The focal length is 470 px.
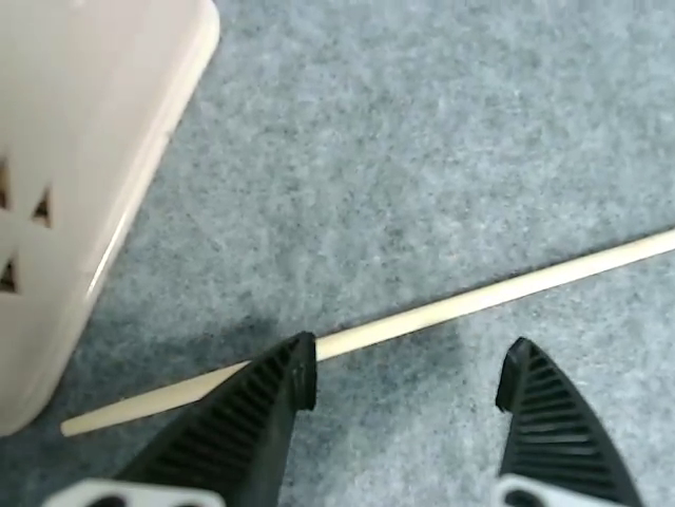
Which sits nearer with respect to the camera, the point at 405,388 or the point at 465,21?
the point at 405,388

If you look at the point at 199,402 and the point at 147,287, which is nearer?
the point at 199,402

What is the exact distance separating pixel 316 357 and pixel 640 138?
0.401ft

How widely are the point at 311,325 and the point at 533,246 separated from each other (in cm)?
7.0

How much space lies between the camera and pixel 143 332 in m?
0.127

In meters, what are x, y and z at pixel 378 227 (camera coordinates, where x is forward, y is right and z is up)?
(0.138, 0.009, 0.008)

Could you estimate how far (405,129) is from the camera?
144 millimetres

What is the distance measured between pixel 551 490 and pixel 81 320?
0.116 meters

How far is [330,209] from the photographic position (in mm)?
137

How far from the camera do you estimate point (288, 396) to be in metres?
0.103

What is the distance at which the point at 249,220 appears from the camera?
5.30 inches

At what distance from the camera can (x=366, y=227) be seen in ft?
0.451

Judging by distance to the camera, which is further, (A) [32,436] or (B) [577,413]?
(A) [32,436]

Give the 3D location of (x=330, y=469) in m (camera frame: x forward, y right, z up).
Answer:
(0.126, -0.005, -0.057)

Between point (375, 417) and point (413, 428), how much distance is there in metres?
0.011

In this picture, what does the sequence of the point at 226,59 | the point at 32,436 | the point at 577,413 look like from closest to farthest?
1. the point at 577,413
2. the point at 32,436
3. the point at 226,59

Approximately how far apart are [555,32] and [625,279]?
3.22 inches

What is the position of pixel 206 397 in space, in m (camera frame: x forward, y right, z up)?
(0.093, -0.028, -0.028)

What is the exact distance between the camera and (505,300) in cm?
13.7

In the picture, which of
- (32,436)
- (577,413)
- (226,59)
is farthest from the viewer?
(226,59)

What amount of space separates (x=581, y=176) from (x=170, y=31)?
0.127 m

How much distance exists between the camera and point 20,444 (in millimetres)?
119

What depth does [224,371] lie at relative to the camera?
127mm
